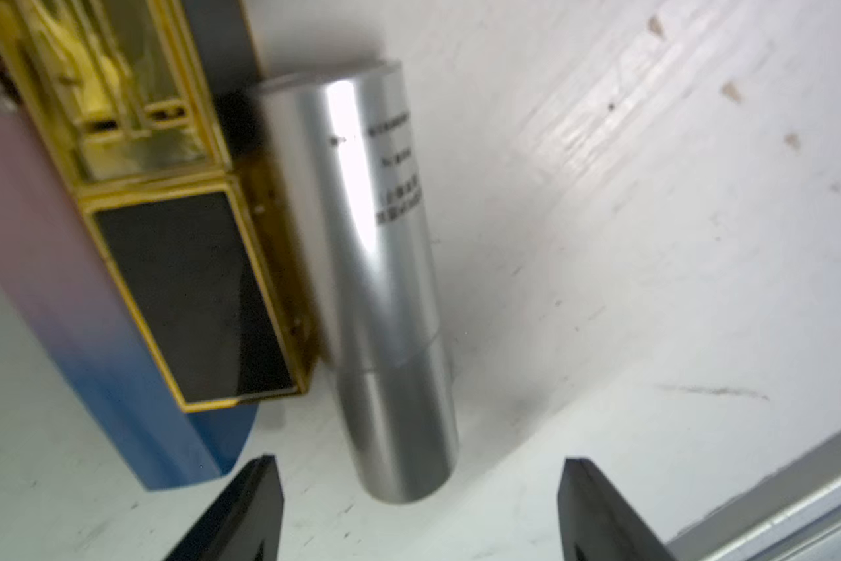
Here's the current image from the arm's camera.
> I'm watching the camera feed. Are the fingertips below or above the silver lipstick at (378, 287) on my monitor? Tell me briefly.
In the image, the fingertips are below the silver lipstick at (378, 287).
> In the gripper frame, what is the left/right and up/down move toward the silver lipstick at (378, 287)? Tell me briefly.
Shift it 9 mm to the left and 50 mm up.
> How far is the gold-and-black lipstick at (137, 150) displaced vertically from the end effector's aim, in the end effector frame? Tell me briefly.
The gold-and-black lipstick at (137, 150) is 70 mm up.
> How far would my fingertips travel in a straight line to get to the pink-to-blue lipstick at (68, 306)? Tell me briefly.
Around 74 mm, I'd say.
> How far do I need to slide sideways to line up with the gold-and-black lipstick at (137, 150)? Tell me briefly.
From here, 40 mm to the left.
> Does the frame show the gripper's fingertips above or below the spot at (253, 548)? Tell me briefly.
The gripper's fingertips appear above the spot at (253, 548) in the frame.
